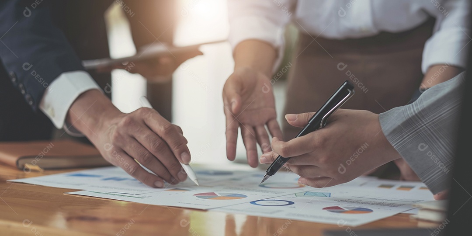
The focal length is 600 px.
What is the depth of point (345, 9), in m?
1.099
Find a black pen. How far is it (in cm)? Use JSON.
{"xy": [316, 122], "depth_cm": 67.7}
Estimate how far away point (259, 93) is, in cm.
98.1
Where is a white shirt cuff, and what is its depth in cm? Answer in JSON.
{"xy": [65, 97], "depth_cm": 91.7}
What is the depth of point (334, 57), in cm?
113.5
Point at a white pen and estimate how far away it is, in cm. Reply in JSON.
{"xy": [183, 165], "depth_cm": 79.7}
